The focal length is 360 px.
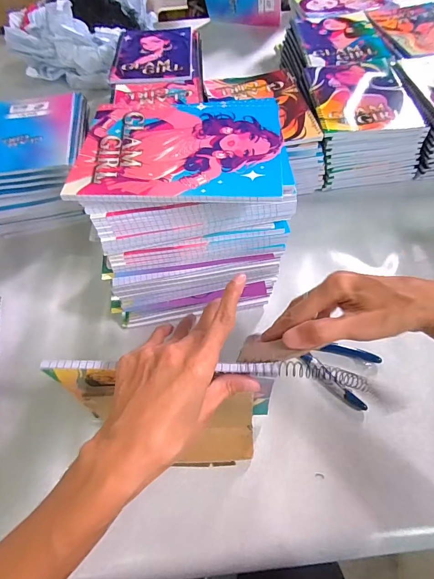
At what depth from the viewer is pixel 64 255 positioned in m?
0.58

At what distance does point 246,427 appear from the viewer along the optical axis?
40.1cm

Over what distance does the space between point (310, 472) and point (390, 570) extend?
34.78 inches

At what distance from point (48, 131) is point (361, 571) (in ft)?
4.12

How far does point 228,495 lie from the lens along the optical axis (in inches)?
14.85

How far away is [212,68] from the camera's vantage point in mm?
913

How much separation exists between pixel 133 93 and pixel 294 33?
35.1 centimetres

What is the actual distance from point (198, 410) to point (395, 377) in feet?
0.96

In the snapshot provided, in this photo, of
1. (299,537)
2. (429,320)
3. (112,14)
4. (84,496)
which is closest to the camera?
(84,496)

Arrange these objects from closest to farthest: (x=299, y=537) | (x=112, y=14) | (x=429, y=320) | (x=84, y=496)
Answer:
(x=84, y=496)
(x=429, y=320)
(x=299, y=537)
(x=112, y=14)

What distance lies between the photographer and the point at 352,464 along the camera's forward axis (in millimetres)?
390

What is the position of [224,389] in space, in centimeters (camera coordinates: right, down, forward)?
(0.6, 8.0, 28.8)

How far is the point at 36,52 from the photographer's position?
826mm

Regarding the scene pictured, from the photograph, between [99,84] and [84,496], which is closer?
[84,496]

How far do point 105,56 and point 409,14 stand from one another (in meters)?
0.66

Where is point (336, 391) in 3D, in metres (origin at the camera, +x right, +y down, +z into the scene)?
(0.140, 0.121, 0.425)

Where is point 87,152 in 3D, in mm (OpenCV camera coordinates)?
(-126, -135, 353)

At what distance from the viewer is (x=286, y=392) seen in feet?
1.40

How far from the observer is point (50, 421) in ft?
1.41

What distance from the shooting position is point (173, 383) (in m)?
0.25

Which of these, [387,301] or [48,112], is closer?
[387,301]

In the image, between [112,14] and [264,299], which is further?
[112,14]

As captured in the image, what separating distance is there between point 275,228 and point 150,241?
0.444 feet
